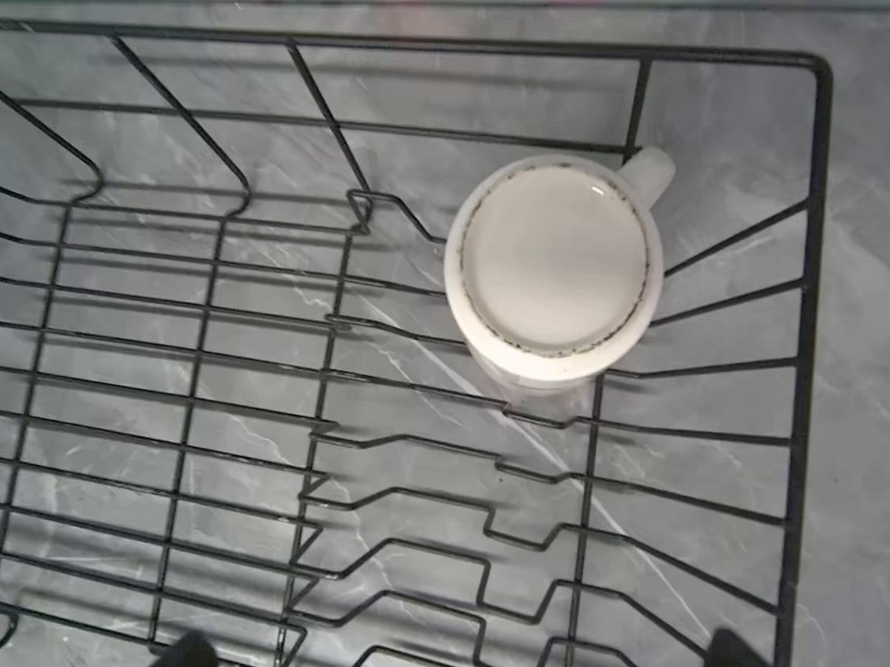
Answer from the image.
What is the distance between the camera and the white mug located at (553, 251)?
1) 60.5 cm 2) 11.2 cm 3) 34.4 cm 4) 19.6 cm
4) 19.6 cm
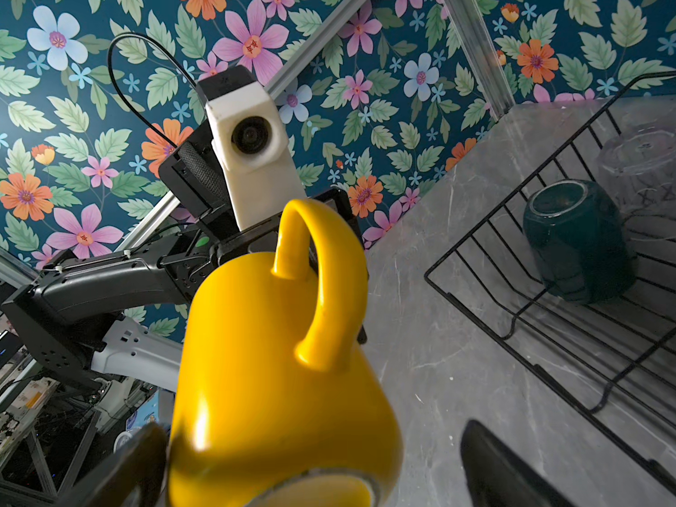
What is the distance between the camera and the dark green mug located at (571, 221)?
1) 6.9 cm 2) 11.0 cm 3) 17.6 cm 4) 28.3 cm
4) 28.3 cm
